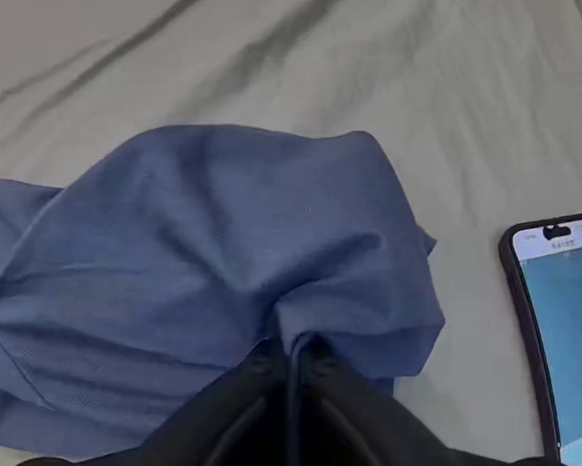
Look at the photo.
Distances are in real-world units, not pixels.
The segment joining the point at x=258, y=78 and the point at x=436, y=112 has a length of 12.8 centimetres.
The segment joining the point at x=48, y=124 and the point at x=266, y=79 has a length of 17.3 centimetres.
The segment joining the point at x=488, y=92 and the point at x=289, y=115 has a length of 15.7 centimetres.
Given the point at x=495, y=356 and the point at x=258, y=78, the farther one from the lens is the point at x=258, y=78.
